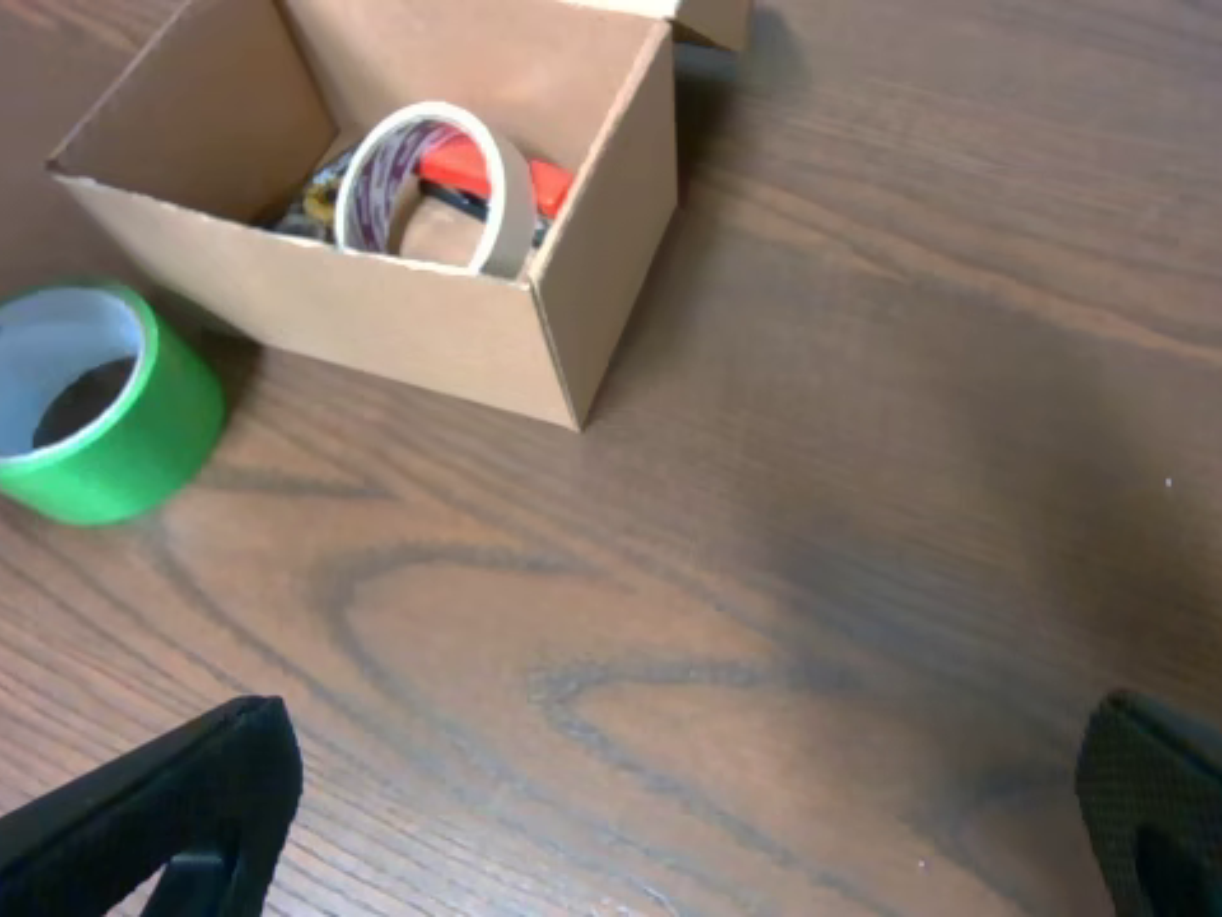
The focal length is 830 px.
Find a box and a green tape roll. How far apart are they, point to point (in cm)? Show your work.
Box: pixel (263, 80), depth ~ 36.4 cm
Green tape roll: pixel (92, 475), depth ~ 31.3 cm
Difference across the image ~ 17.9 cm
Depth difference = 36.4 - 31.3 = 5.1 cm
Distance = sqrt(difference across the image**2 + depth difference**2) = sqrt(17.9**2 + 5.1**2) = 18.6 cm
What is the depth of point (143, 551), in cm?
33.1
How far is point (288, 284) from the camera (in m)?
0.307
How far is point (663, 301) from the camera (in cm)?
37.7
